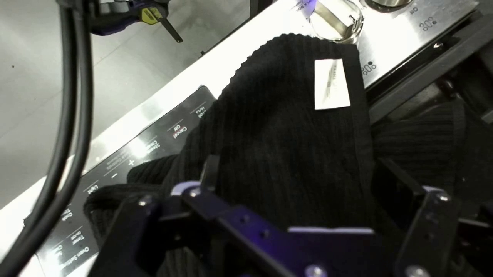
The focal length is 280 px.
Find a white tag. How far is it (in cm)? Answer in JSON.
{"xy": [331, 85], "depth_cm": 22.6}
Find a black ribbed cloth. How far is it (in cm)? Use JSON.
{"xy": [293, 149], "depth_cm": 19.5}
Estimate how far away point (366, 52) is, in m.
0.27
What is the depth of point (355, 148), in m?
0.21
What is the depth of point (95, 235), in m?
0.19
